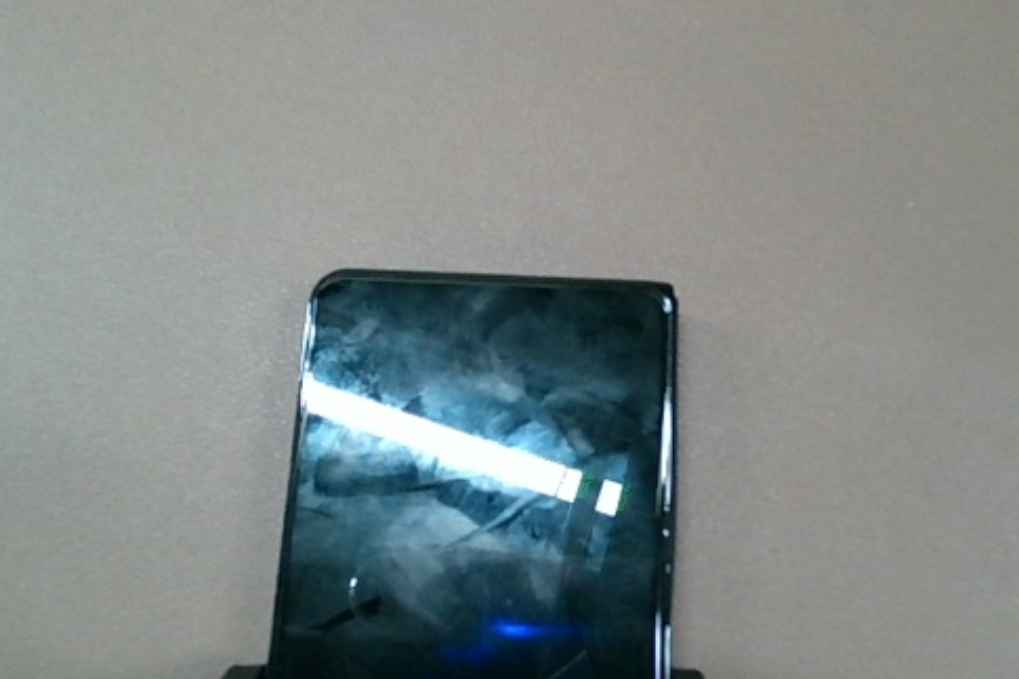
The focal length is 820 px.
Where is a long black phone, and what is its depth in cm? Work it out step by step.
Position in the image: (469, 661)
Endpoints: (279, 588), (669, 595)
Apparent span = sqrt((669 - 279)**2 + (595 - 588)**2) = 390 px
Actual span ~ 7.0 cm
Distance = focal length * actual span / apparent span = 820 * 7.0 / 390 = 14.7 cm
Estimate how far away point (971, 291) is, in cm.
16.9
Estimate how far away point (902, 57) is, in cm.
18.0
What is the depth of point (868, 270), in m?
0.17
